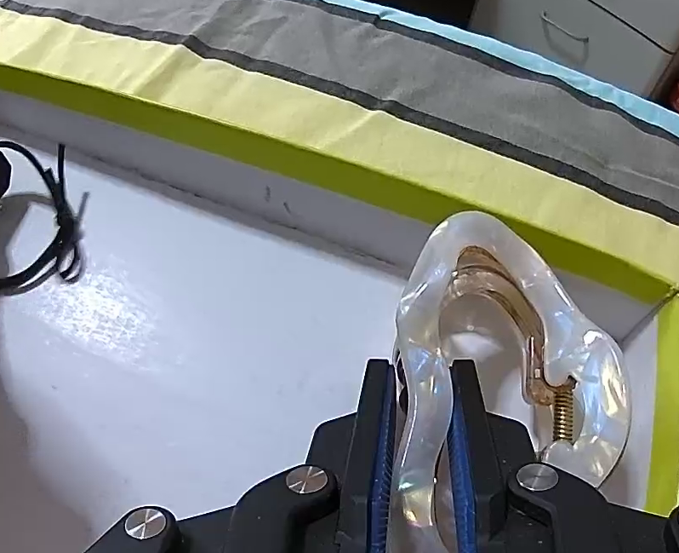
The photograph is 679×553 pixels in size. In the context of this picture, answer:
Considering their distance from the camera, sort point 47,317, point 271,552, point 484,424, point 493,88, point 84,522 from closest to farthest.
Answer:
point 271,552
point 484,424
point 84,522
point 47,317
point 493,88

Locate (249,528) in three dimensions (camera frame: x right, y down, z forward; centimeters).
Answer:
(-1.4, 3.6, 6.8)

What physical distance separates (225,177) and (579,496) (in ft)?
0.41

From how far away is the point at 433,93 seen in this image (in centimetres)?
19.6

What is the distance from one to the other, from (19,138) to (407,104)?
0.15 meters

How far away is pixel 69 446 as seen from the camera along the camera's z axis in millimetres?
120

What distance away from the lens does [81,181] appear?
6.32 inches

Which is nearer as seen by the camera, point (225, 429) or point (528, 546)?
point (528, 546)

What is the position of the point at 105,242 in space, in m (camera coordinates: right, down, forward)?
(-0.072, -0.009, 0.150)

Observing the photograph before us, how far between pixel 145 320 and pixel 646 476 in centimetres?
13.6

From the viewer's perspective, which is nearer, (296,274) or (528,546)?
(528,546)

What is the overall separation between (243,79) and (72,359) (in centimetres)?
12.3

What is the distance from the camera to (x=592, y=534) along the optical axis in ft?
0.20

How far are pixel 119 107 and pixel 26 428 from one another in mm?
96

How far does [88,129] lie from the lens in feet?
0.51

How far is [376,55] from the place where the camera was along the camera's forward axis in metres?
0.21

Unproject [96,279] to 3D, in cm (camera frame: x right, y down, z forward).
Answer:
(-7.3, 0.2, 14.4)

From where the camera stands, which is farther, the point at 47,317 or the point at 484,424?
the point at 47,317

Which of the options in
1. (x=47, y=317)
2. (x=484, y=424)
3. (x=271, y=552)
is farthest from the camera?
(x=47, y=317)

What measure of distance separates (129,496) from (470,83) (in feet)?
0.63

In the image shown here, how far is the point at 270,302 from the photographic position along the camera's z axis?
0.475ft

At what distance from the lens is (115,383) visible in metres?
0.13

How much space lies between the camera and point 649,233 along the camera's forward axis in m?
0.17
